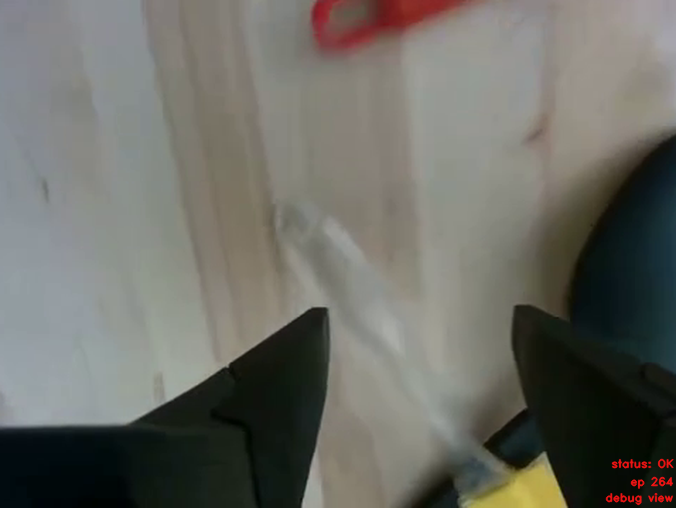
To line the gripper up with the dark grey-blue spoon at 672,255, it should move 3.0 inches right and 0.2 inches up.
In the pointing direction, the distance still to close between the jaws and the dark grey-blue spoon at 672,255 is 1.3 inches.
